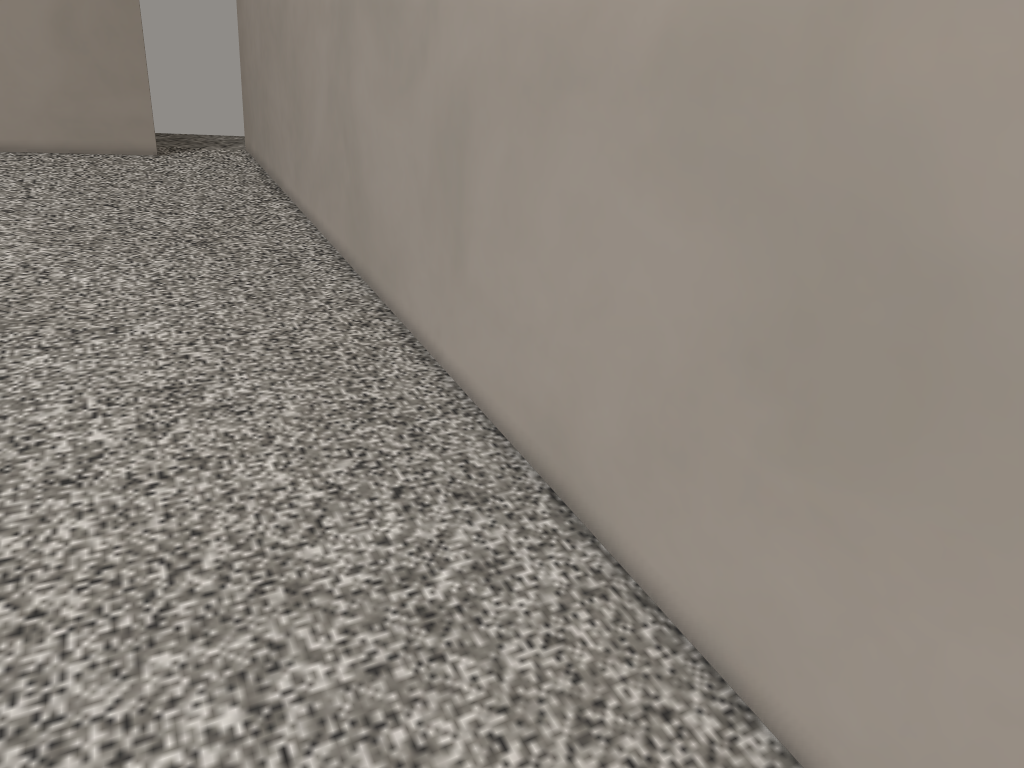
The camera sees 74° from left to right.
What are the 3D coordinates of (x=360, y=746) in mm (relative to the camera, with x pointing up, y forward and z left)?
(-313, 590, 131)

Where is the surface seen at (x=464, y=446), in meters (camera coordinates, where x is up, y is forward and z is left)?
(-0.094, 1.025, 0.071)

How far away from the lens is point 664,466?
0.735m

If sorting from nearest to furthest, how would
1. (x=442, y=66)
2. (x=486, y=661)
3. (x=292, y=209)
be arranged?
(x=486, y=661) → (x=442, y=66) → (x=292, y=209)

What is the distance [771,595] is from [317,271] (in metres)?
1.294

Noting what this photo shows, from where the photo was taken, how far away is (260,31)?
222.6 cm

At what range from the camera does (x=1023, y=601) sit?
440 millimetres

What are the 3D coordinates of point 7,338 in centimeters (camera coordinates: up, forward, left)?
(7.7, 115.4, 85.3)

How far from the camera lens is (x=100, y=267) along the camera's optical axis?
148.0cm

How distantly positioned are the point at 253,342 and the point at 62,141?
169.1 centimetres

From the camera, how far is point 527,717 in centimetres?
63.4

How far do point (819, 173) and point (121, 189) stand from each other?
2.103 meters

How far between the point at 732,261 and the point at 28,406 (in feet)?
3.213

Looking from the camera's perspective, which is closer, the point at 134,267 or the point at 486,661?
the point at 486,661

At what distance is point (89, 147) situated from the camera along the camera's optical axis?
7.788ft

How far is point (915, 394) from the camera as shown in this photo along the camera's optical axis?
485 mm

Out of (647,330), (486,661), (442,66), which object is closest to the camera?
(486,661)

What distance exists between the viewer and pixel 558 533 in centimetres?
87.2

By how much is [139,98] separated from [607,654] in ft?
8.271

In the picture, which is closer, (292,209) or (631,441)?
(631,441)

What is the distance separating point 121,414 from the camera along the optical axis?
3.262 ft

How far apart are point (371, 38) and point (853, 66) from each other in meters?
1.095

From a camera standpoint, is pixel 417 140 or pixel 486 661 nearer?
pixel 486 661
